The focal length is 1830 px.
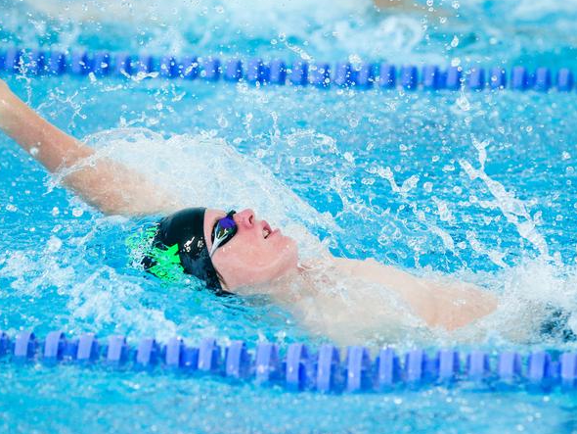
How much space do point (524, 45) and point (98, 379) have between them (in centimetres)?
480

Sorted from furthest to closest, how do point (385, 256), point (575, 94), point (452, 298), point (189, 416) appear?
1. point (575, 94)
2. point (385, 256)
3. point (452, 298)
4. point (189, 416)

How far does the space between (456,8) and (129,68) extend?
191 cm

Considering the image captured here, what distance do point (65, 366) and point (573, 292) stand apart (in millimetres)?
1403

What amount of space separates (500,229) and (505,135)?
48.6 inches

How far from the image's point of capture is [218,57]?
342 inches

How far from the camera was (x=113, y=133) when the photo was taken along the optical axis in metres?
6.80

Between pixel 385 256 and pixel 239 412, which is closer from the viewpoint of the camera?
pixel 239 412

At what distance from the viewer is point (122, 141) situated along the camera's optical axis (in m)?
6.31

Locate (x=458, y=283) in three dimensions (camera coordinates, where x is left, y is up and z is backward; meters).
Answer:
(-0.49, -0.19, -5.32)

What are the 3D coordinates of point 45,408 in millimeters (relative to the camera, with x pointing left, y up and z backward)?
(576, -452, -4343)

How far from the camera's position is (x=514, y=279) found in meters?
5.27

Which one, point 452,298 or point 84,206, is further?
point 84,206

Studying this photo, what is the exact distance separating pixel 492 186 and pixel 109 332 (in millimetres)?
1996

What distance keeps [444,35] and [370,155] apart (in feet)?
6.47

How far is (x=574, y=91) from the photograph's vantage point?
7888 mm

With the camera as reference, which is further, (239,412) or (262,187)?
(262,187)

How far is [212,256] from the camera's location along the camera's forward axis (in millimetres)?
4859

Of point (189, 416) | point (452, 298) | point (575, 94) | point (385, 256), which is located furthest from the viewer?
point (575, 94)

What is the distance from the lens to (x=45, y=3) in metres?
9.29

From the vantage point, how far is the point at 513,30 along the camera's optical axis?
9.07m

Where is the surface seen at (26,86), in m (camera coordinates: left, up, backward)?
(1.17, 0.58, -8.18)

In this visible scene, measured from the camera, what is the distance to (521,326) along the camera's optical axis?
483cm
